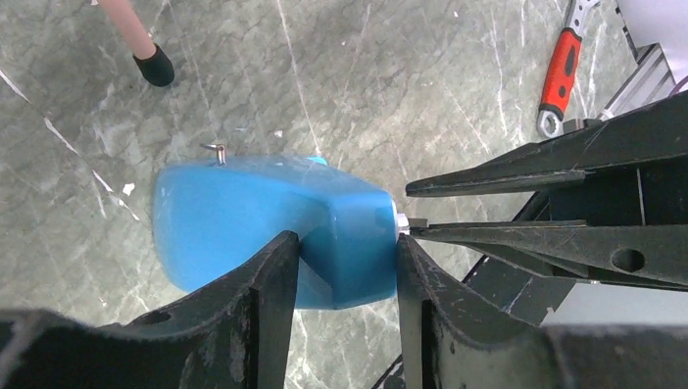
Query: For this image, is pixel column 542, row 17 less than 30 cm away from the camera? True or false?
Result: False.
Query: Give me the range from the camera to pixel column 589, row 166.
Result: 14.8 cm.
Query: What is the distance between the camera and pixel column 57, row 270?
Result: 27.1 cm.
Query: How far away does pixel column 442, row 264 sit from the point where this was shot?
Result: 41.0 cm.
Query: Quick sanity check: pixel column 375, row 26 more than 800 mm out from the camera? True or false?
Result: False.
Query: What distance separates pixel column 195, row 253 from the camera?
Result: 22.6 cm.
